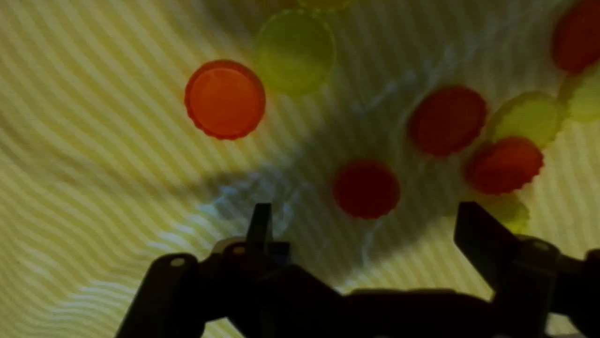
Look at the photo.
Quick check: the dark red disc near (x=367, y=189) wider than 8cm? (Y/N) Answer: N.
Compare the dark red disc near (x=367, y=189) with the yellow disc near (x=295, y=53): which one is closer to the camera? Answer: The yellow disc.
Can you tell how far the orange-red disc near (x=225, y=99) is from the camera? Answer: 14.0cm.
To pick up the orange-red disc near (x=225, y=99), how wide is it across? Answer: 3.2cm.
